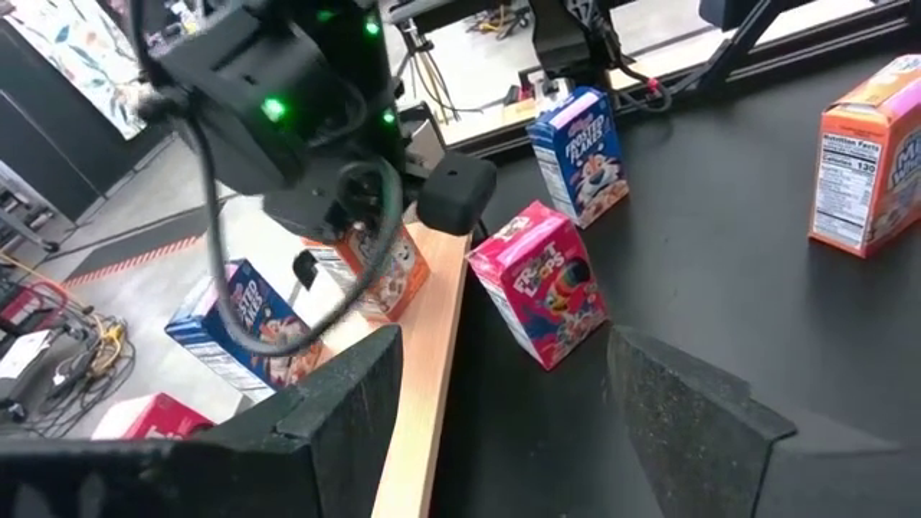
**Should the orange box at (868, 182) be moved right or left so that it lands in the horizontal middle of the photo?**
left

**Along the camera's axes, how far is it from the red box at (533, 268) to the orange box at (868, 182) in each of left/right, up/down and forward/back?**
8.8 inches to the right; 2.3 inches up; 1.0 inches back

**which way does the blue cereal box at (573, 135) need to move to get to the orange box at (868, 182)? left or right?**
right

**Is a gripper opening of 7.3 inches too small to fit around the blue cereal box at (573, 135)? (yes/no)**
no

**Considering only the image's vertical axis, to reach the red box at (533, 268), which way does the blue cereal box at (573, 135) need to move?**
down

